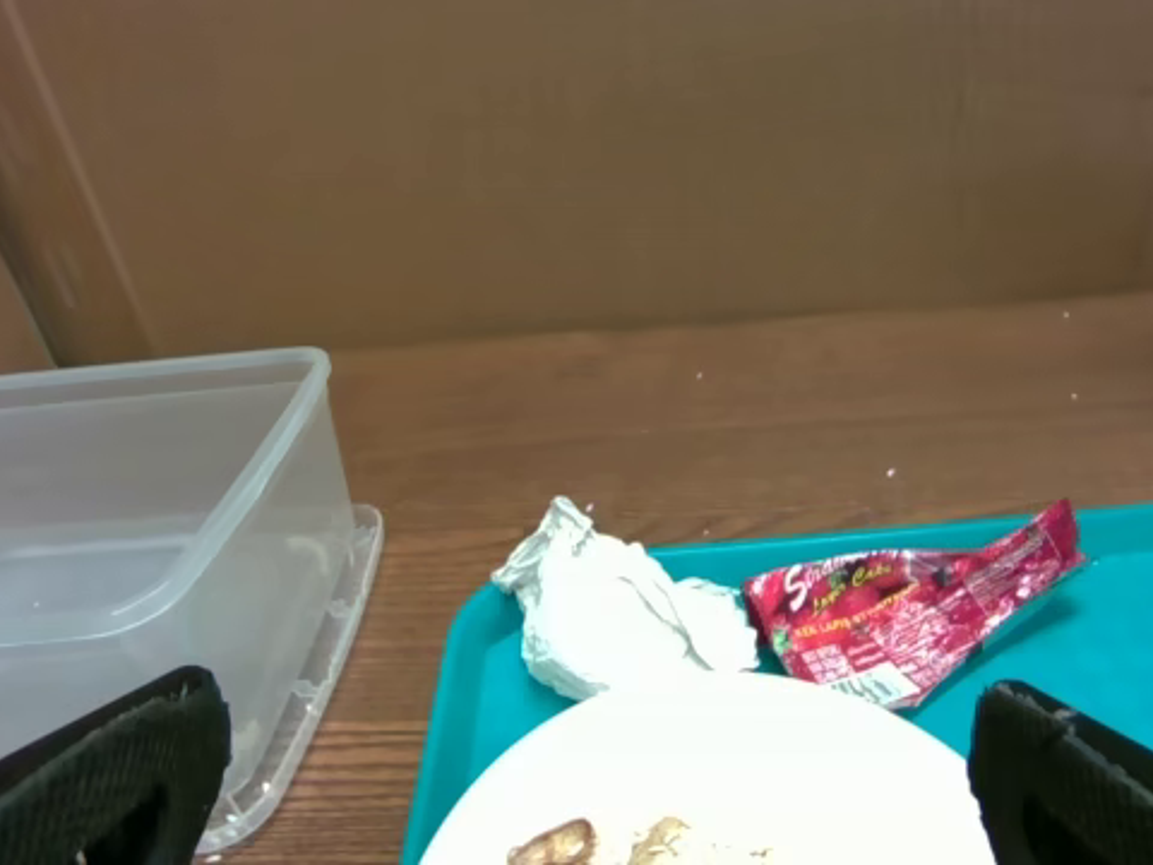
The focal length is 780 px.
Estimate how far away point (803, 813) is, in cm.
24.1
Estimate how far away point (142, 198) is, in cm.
59.7
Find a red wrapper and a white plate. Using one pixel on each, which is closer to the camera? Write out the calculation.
Red wrapper: at (875, 621), depth ≈ 30.2 cm
White plate: at (769, 758), depth ≈ 25.5 cm
Comparison: 25.5 < 30.2
Closer to the camera: white plate
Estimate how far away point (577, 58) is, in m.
0.525
